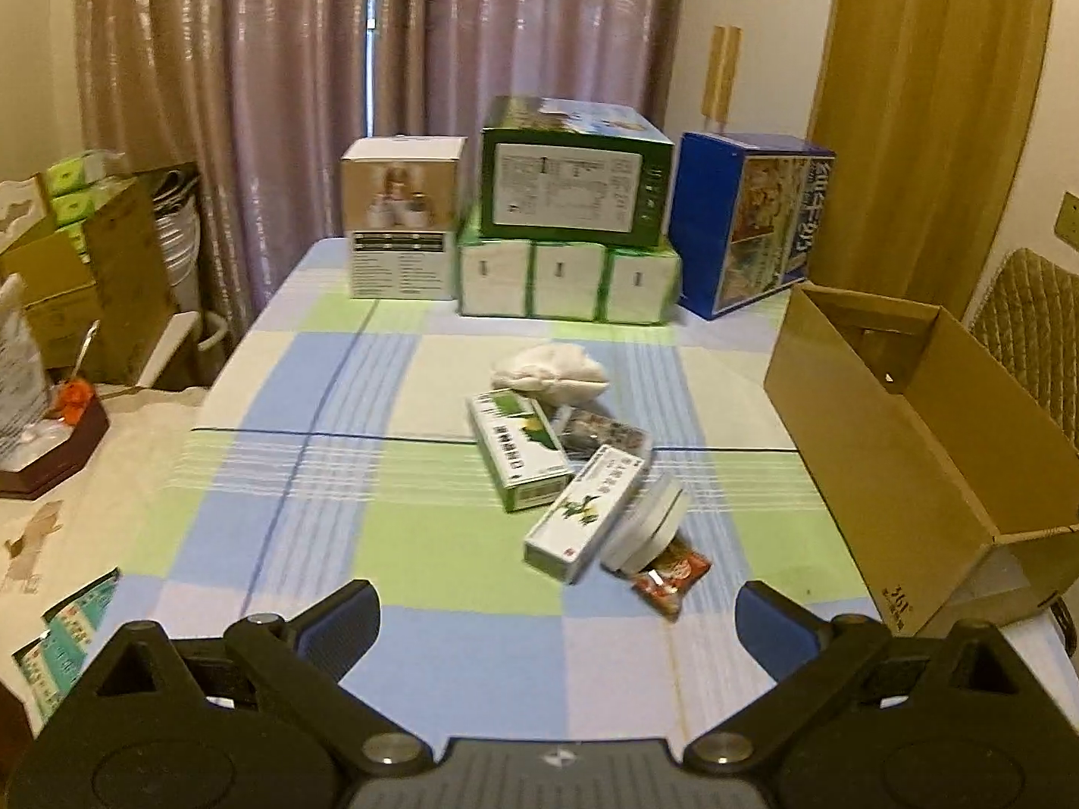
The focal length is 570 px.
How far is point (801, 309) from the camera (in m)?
0.493
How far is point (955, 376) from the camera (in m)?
0.514
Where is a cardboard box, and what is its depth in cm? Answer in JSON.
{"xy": [950, 485], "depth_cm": 30.2}
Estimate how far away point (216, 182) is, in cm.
127.1
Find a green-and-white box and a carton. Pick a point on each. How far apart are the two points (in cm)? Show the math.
Green-and-white box: pixel (529, 469), depth ≈ 42.6 cm
Carton: pixel (120, 291), depth ≈ 91.0 cm
Offset in the image plane ≈ 98.7 cm
Depth offset = 91.0 − 42.6 = 48.4 cm
Straight-line distance = √(offset in the image plane² + depth offset²) = √(98.7² + 48.4²) = 109.9 cm
